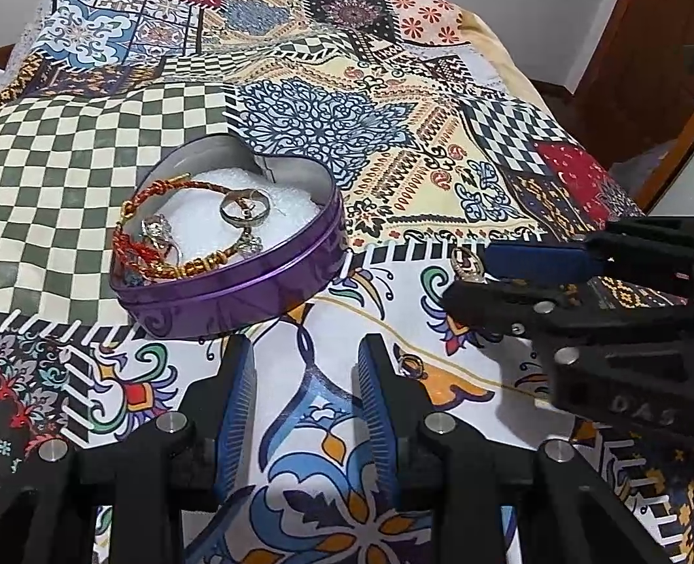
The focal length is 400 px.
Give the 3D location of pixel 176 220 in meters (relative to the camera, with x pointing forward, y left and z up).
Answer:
(0.168, 0.076, 0.027)

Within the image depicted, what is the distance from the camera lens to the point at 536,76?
1809 mm

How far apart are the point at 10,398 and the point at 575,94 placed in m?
2.416

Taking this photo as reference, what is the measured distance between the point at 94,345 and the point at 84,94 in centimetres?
20.9

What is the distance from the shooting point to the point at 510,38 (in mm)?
1564

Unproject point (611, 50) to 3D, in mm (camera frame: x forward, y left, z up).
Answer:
(1447, -1381, 1105)

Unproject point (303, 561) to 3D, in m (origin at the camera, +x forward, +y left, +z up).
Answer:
(0.093, 0.010, -0.079)

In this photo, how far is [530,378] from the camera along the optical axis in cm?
15.1

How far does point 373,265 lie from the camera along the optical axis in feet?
0.559

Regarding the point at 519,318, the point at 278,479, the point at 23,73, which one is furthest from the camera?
the point at 23,73

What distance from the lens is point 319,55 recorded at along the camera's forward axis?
33.2 cm

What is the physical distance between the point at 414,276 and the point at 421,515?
0.325 ft

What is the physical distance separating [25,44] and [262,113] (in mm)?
397

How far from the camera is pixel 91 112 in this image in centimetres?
21.1

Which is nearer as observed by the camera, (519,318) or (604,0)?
(519,318)

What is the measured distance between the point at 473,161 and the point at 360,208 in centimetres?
9.9

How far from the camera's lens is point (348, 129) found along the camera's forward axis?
0.268 meters

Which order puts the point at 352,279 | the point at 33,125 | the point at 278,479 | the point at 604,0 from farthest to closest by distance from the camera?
1. the point at 604,0
2. the point at 33,125
3. the point at 352,279
4. the point at 278,479

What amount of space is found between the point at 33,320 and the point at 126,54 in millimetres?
354

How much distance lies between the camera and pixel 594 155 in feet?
5.567

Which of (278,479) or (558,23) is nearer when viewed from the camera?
(278,479)

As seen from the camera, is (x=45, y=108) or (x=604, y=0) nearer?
(x=45, y=108)

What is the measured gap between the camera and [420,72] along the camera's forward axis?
396 mm
